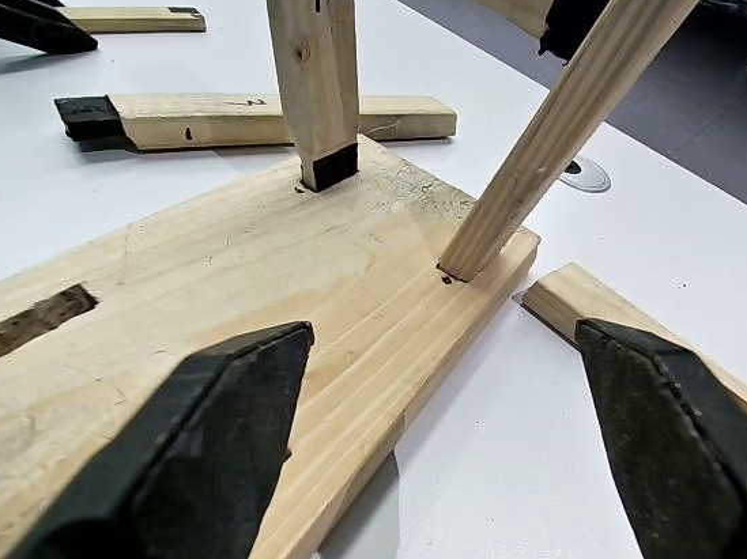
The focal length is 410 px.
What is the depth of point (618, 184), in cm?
33.7
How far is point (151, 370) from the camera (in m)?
0.13
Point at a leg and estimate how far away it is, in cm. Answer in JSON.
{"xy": [312, 17], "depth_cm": 16.9}
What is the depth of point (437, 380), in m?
0.17
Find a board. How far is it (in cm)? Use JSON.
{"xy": [260, 253], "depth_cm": 17.7}
